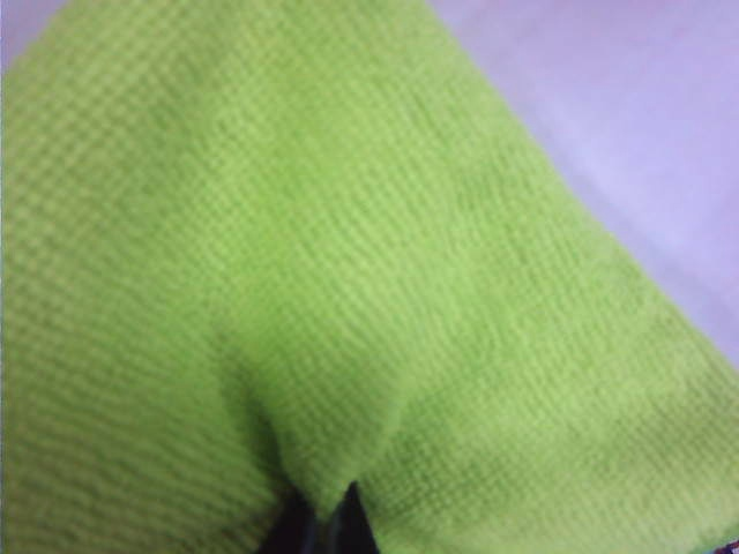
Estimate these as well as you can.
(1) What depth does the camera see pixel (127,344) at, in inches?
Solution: Looks like 3.3 in.
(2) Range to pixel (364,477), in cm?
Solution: It's about 9.6 cm away.
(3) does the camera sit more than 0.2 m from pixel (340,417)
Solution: Nope.
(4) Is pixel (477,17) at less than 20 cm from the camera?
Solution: Yep.
